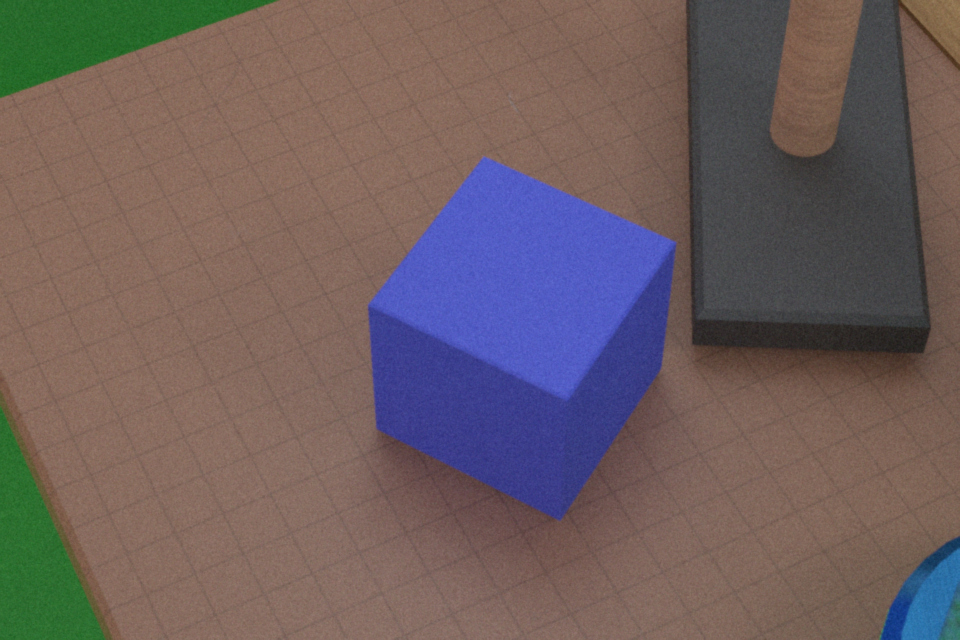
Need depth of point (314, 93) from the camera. 59.9 cm
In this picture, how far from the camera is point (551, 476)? 50.2 cm
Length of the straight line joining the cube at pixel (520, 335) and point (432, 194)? 10.3 cm
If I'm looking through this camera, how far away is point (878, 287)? 53.7 cm
